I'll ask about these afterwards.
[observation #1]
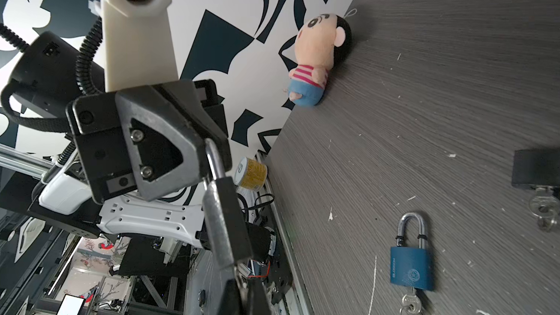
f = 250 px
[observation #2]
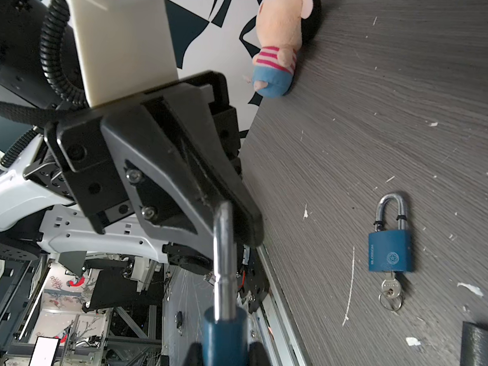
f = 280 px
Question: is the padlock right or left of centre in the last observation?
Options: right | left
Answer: right

